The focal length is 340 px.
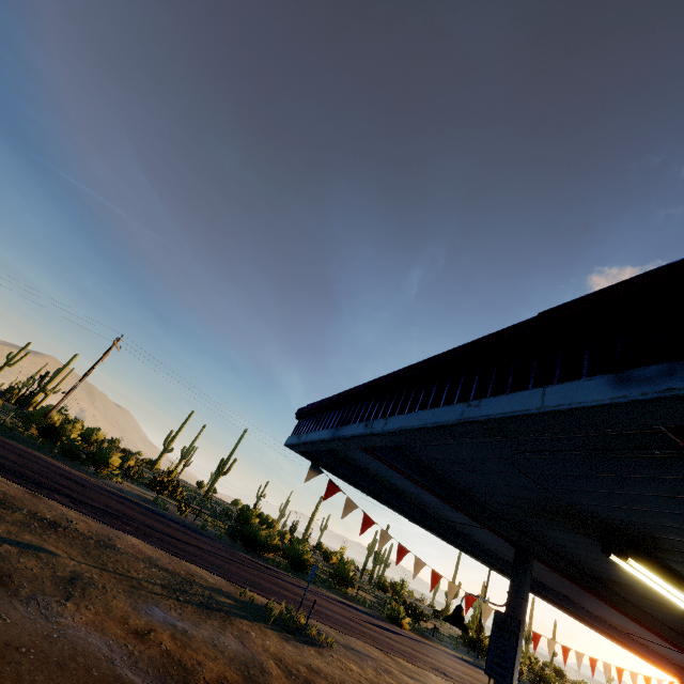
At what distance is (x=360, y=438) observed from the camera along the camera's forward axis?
4180mm

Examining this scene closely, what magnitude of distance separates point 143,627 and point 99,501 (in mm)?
9967

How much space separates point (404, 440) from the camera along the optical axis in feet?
11.7

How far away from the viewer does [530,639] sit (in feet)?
143

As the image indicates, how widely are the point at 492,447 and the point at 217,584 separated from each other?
12.3m

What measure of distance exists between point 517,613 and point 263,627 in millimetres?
8076

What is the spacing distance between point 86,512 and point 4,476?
8.77 ft

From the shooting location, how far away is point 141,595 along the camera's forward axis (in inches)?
312

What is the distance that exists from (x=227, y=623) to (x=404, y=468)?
780 centimetres

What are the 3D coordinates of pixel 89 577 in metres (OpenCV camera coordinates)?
(-5.52, 5.15, 7.47)

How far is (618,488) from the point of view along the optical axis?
10.1 feet

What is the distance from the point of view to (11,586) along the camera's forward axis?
584 cm

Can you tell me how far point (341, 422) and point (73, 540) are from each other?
9004mm

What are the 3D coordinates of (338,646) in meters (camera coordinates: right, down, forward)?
(-0.13, 10.43, 11.73)

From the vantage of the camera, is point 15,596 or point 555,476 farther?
point 15,596

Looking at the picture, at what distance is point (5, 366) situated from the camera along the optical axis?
162ft

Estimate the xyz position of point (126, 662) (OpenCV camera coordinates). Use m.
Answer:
(-3.45, 5.12, 5.47)

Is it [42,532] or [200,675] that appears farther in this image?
[42,532]

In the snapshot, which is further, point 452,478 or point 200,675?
point 200,675

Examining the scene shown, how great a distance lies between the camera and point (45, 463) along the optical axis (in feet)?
54.3

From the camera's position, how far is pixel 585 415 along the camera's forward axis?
195 cm

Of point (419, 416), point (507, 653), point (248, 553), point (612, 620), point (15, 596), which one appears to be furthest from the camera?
point (248, 553)

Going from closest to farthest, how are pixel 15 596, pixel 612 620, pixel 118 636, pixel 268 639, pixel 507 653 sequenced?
pixel 507 653 → pixel 15 596 → pixel 118 636 → pixel 612 620 → pixel 268 639
